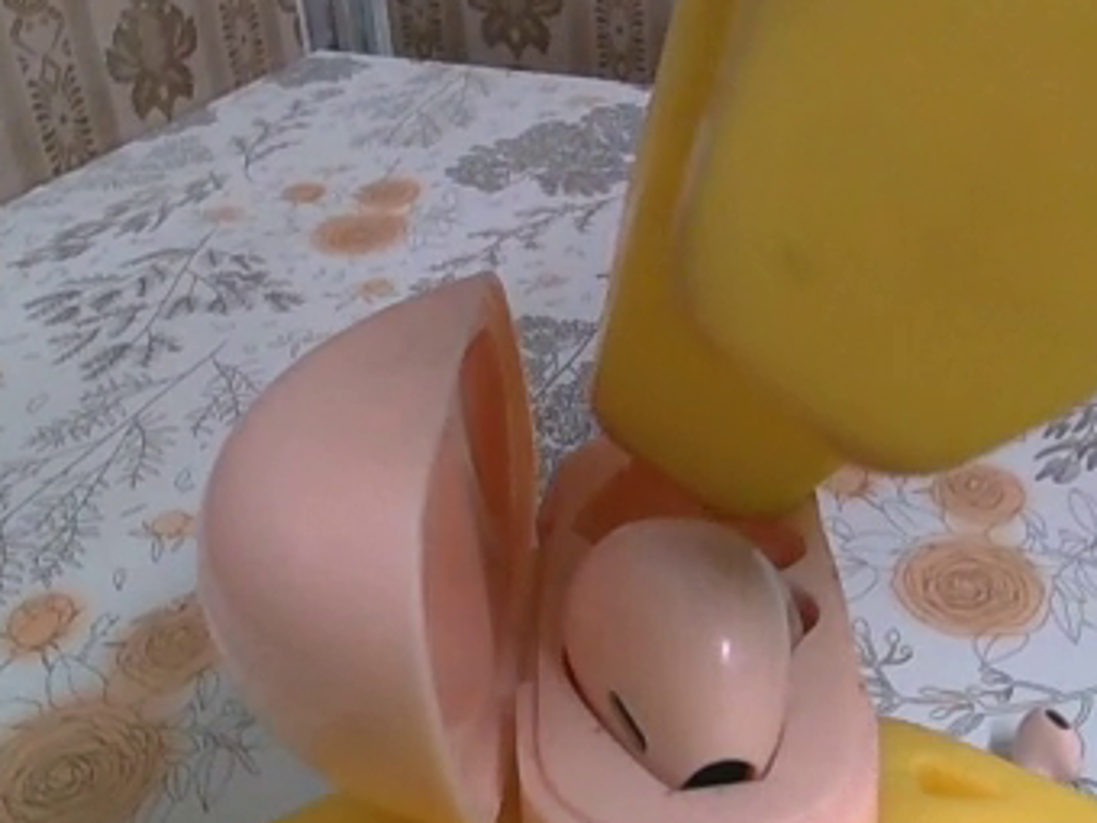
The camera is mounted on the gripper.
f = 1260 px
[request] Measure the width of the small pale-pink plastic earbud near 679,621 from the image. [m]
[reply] Close to 0.013 meters.
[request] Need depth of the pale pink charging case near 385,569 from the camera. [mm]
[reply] Looks like 60 millimeters.
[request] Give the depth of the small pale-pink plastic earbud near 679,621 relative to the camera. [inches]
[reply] The camera is 2.6 inches from the small pale-pink plastic earbud near 679,621.
